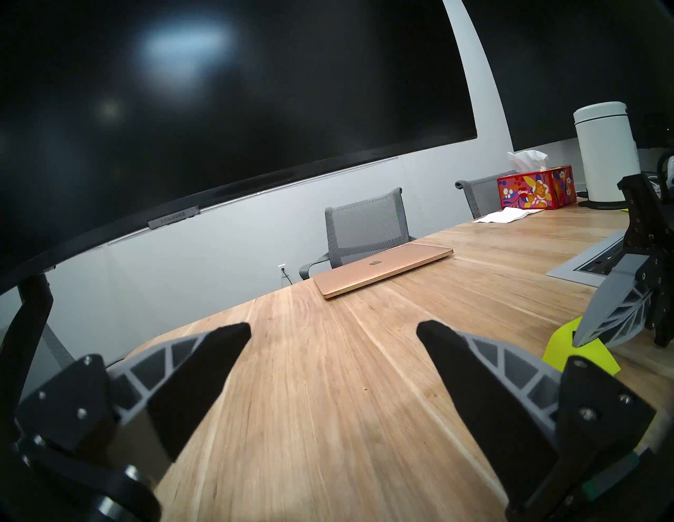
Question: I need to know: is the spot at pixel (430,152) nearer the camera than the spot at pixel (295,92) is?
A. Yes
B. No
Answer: B

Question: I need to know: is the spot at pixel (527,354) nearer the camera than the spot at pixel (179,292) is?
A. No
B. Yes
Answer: B

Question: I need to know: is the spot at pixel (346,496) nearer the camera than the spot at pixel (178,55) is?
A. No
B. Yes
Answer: B

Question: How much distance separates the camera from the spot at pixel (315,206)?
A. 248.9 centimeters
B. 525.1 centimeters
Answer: A

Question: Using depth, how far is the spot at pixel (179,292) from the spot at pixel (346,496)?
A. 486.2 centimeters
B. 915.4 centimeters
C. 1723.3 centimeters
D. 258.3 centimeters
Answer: D

